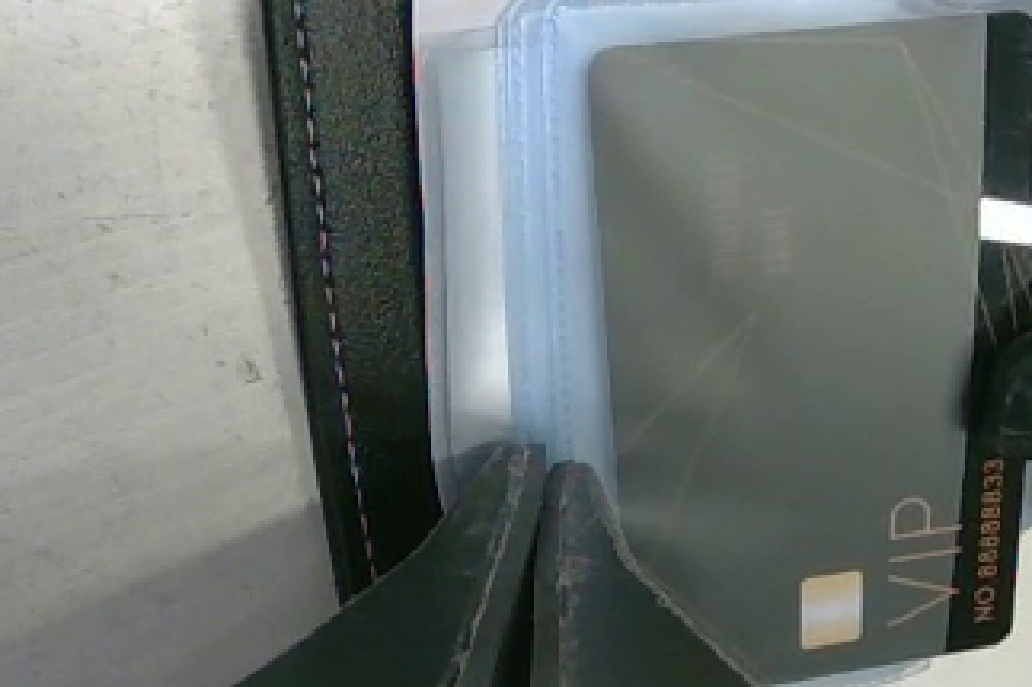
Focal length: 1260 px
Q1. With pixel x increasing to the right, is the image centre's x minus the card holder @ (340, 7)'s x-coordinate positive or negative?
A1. Positive.

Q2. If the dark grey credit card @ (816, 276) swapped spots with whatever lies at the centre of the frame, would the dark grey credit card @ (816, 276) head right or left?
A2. Left.

